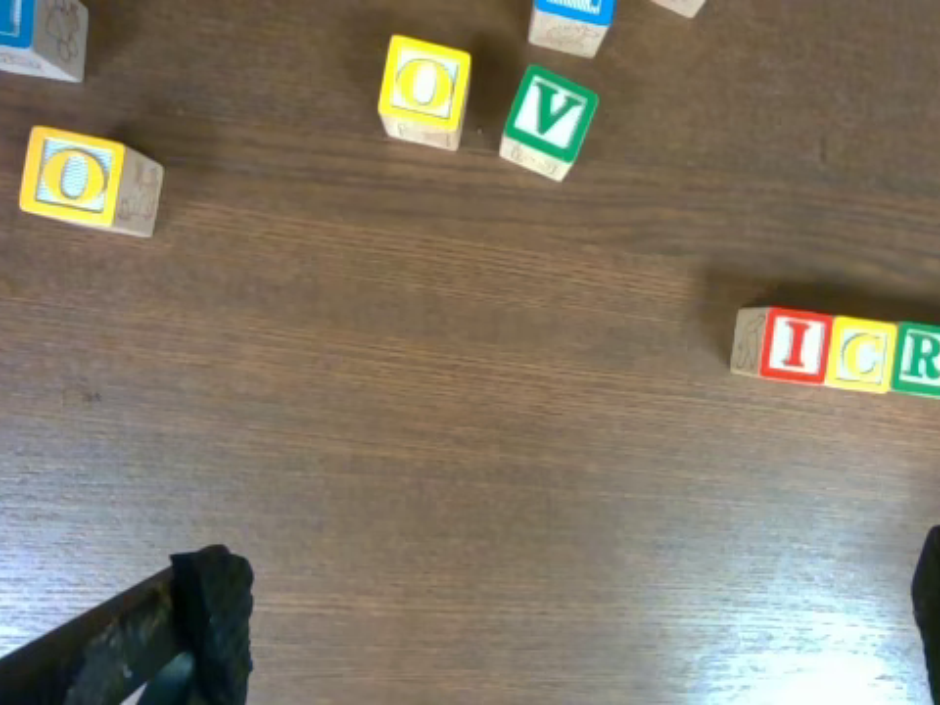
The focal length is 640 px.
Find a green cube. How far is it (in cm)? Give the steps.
Location: (925, 369)
Opposite edges: (921, 394), (930, 326)
Apparent span = √((930 - 921)² + (394 - 326)²) = 69 px
Physical span ≈ 3.0 cm
Distance from the camera = focal length · physical span / apparent span = 640 · 3.0 / 69 = 27.8 cm
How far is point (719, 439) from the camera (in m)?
0.29
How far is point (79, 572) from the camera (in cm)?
25.5
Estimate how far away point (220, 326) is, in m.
0.26
